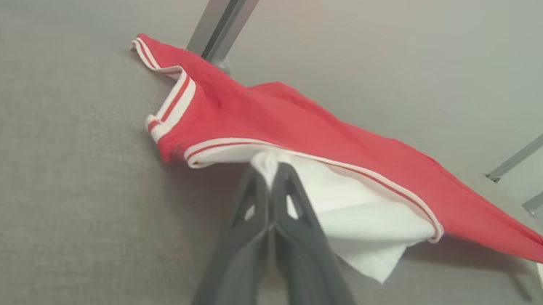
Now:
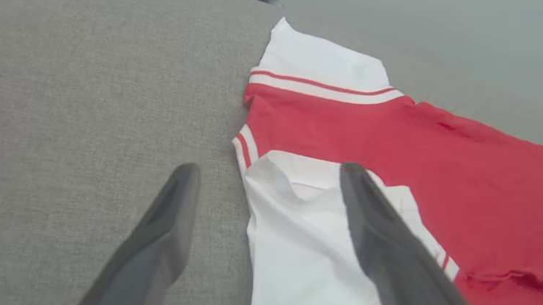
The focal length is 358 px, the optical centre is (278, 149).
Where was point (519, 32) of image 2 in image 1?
[447, 98]
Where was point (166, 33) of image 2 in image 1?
[132, 166]
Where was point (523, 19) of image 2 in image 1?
[451, 87]
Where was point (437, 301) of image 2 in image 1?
on the gripper
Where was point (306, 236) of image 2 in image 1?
out of view
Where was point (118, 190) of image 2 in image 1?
out of view
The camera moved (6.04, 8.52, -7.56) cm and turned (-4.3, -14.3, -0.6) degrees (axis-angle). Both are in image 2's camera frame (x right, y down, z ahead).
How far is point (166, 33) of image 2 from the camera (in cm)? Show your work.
Match in image 1: (132, 166)
Lens distortion: small
Corrected for the turn = (132, 166) rotated by (4.3, 14.3, 0.6) degrees = (228, 138)
Disparity in y = 138 - 33 = 105 px
Pixels from centre = 138 - 149 = -11 px
Depth = (focal length * move down - pixels from centre * move ahead) / disparity = (358 * 8.52 - (-11) * (-7.56)) / 105 = (3050.16 - 83.16) / 105 = 2967 / 105 = 28.3 cm
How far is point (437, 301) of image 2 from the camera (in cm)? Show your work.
Match in image 1: it moves with the camera, so can't triangulate
Depth by eye: about 6.2 cm
